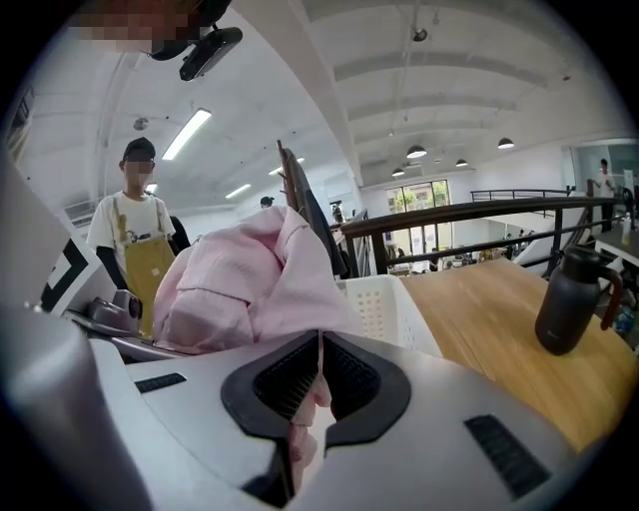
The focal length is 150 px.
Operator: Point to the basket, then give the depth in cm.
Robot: column 384, row 305, 24cm
